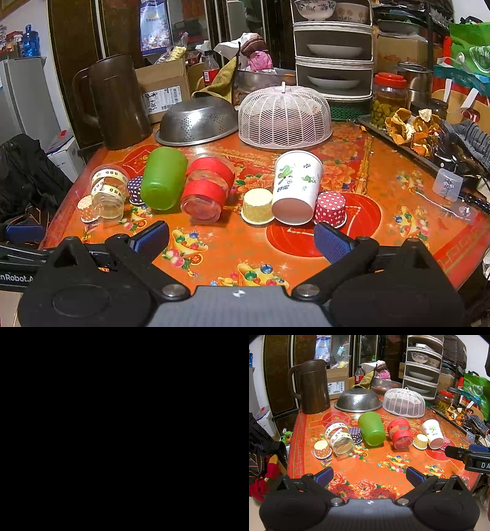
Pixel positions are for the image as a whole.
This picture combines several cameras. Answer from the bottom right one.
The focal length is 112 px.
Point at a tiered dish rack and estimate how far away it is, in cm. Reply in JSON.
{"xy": [422, 366], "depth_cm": 47.1}
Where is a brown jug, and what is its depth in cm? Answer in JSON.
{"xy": [312, 386], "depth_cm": 41.4}
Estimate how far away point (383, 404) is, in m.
0.55
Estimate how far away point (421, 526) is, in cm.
3.7
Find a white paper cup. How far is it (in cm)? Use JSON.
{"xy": [433, 433], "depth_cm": 29.7}
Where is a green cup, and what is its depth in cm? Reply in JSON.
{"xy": [371, 428], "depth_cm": 28.9}
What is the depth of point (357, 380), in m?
0.65
